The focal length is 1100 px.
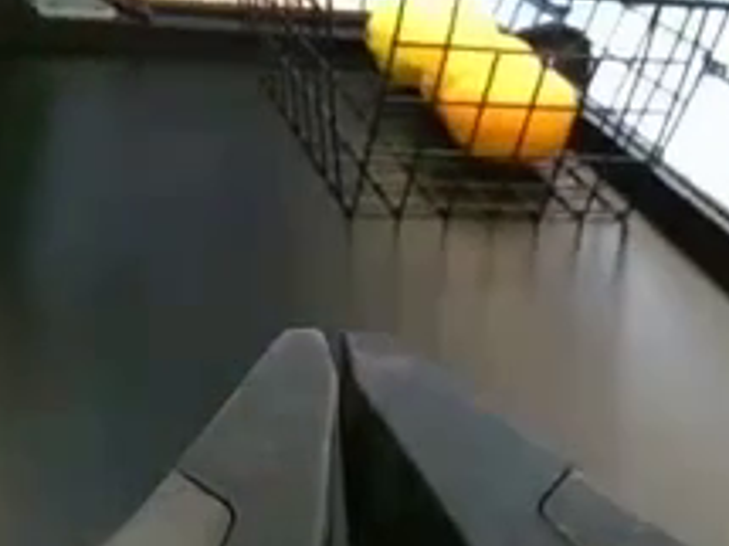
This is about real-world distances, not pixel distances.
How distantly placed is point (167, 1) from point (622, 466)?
0.501 meters

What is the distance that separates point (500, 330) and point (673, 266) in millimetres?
124

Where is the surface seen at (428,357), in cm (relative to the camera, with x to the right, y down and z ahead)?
(2.3, 3.2, 43.3)

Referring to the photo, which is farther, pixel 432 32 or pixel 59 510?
pixel 432 32

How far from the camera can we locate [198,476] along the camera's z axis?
74 mm

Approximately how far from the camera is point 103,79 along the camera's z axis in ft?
2.100

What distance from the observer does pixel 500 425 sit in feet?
0.279

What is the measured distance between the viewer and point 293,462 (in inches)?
3.02

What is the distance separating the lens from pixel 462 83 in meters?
0.618

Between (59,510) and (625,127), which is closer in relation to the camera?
(59,510)

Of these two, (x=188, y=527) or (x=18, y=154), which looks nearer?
(x=188, y=527)

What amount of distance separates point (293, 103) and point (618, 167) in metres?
0.189

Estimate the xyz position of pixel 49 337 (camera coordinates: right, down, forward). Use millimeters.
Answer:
(-117, 24, 398)

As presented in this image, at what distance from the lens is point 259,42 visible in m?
0.748

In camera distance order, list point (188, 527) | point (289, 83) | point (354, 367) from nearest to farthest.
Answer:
point (188, 527) → point (354, 367) → point (289, 83)

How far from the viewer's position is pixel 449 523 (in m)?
0.074

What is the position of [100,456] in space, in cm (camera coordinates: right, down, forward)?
(-8.4, 5.8, 34.6)

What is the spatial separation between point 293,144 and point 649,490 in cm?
29.1

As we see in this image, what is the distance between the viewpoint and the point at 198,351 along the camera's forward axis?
1.334ft

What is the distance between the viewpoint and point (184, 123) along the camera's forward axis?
0.601 metres

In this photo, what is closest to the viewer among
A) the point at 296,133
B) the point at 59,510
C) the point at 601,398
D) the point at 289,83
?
the point at 59,510

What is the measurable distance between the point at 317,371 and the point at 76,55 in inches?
24.63

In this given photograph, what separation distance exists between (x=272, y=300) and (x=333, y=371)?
355mm
